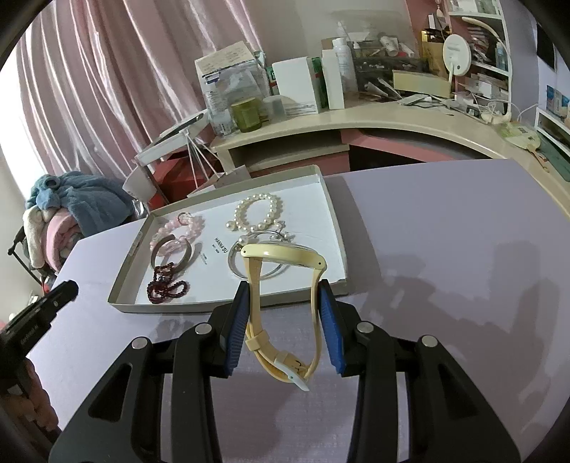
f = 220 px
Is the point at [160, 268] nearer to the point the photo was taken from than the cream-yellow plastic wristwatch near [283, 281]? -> Nope.
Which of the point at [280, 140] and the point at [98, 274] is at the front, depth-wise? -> The point at [98, 274].
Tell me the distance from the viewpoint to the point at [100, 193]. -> Approx. 81.6 centimeters.
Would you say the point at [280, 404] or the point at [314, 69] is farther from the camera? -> The point at [314, 69].
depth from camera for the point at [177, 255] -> Approx. 27.9 centimeters.
